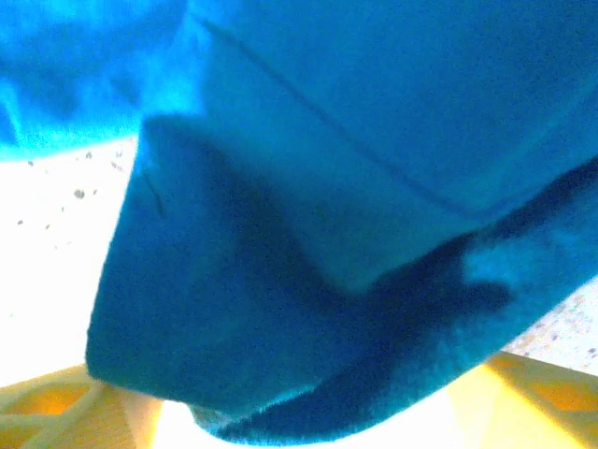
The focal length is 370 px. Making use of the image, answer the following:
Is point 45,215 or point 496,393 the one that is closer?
point 496,393

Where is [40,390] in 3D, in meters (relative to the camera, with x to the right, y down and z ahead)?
(-0.050, 0.031, 0.070)

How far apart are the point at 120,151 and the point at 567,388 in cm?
12.3

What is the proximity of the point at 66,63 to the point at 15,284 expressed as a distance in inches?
2.91

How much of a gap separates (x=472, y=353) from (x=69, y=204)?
119 mm

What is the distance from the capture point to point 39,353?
0.124 m

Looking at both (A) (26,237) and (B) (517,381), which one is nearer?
(B) (517,381)

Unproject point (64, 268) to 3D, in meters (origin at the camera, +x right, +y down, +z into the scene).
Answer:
(-0.076, 0.013, 0.116)

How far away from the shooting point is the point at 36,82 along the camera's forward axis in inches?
3.79

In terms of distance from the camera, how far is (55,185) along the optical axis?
0.111m

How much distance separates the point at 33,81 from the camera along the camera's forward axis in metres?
0.096

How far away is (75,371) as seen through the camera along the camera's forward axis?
0.076 meters

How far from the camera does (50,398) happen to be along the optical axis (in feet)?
0.235

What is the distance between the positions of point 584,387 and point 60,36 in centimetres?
14.4

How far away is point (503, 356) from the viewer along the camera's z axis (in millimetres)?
80

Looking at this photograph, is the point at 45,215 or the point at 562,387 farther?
the point at 45,215

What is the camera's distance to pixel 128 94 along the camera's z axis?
0.095m
